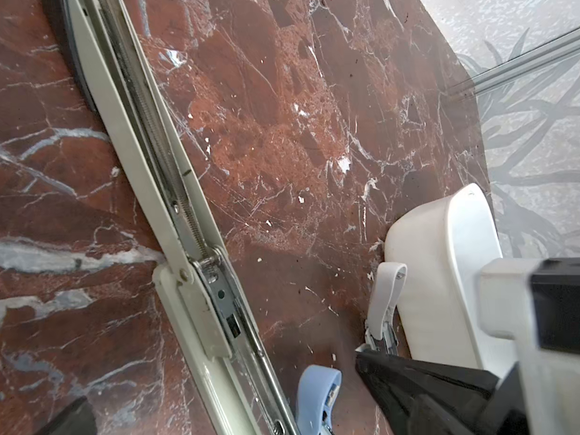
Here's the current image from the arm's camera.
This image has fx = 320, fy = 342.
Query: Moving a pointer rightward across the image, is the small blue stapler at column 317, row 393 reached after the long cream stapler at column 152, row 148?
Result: Yes
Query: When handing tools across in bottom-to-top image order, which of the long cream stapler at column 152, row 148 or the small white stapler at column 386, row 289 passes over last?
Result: The long cream stapler
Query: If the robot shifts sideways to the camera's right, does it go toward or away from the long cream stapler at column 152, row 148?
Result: Away from
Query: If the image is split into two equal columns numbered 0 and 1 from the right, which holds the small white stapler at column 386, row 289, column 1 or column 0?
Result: Column 0
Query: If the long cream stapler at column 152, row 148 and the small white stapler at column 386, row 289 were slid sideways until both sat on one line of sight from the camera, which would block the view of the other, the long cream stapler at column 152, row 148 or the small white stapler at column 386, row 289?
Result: The long cream stapler
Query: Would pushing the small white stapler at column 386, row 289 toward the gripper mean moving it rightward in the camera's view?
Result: No
